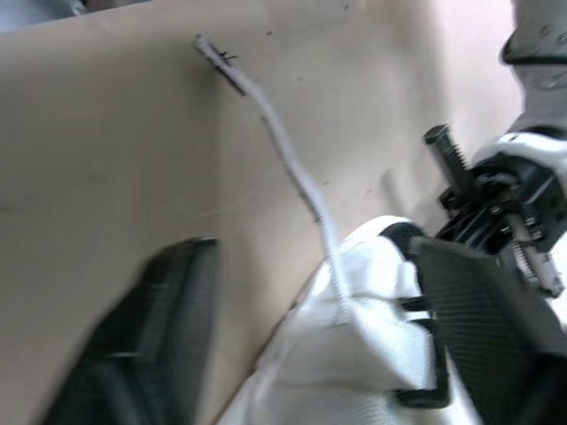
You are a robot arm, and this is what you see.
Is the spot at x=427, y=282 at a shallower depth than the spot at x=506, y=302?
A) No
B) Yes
A
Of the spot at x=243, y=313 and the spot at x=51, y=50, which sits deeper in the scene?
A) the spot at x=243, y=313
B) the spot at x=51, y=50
A
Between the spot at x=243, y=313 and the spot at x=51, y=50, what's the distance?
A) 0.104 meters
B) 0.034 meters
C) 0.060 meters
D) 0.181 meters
A
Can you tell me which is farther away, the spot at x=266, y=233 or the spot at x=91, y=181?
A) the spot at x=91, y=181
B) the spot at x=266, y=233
B
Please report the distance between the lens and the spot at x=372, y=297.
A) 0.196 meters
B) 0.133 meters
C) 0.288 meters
B
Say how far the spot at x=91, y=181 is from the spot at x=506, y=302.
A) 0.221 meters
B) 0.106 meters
B
